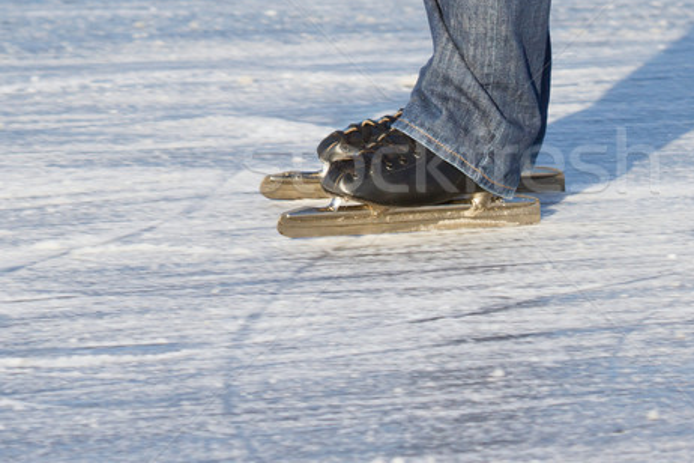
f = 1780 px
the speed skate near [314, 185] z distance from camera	2407 millimetres
